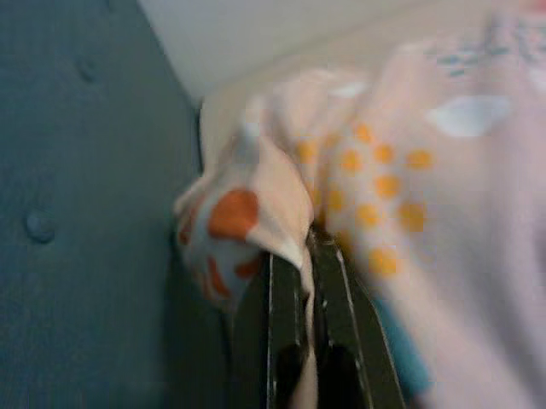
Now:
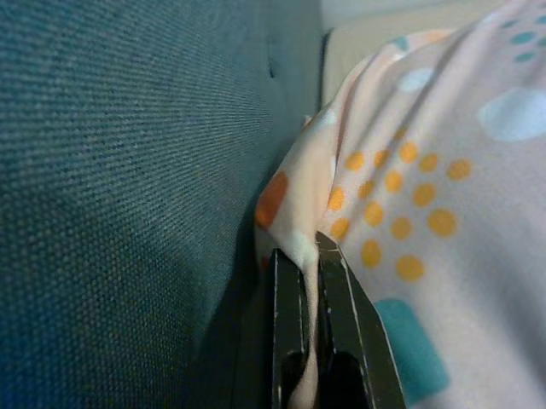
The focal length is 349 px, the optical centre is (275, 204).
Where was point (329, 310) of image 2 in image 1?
on the gripper
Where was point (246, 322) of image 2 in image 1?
on the gripper
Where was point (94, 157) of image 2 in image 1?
out of view
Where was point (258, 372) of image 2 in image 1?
on the gripper
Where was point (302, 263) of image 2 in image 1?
moved
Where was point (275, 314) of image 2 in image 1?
on the gripper
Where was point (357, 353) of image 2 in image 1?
on the gripper
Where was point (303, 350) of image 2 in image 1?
on the gripper
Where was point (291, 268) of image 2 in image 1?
on the gripper
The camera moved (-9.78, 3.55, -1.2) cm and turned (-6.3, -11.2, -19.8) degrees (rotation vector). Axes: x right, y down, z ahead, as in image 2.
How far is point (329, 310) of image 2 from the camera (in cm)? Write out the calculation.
Same point in image 1: it moves with the camera, so can't triangulate
Depth by eye: about 7.3 cm
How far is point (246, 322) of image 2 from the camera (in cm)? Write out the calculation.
Same point in image 1: it moves with the camera, so can't triangulate
Depth by eye: about 7.2 cm
